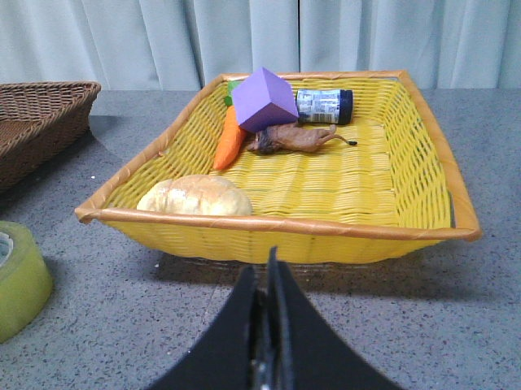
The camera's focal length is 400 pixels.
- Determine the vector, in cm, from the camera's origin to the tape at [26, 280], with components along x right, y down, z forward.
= (-18.1, 7.5, 31.7)
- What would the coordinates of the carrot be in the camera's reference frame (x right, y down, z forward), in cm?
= (-3.2, -6.0, 50.5)
